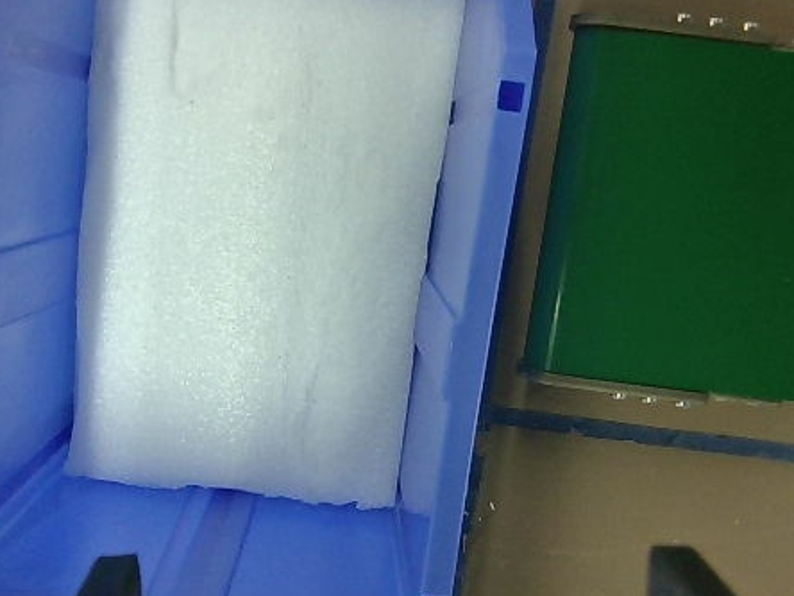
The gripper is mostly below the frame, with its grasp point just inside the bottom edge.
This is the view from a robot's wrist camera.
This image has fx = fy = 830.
How far forward of the tool tip is the glossy green conveyor belt at (717, 247), along the tool axis?
A: 20.8 centimetres
B: 43.5 centimetres
A
What's the left-right and up-down distance between where the gripper is pointing and the glossy green conveyor belt at (717, 247)?
A: left: 16.1 centimetres / up: 4.7 centimetres
B: right: 16.1 centimetres / down: 4.7 centimetres
C: left: 16.1 centimetres / down: 4.7 centimetres
D: right: 16.1 centimetres / up: 4.7 centimetres
D
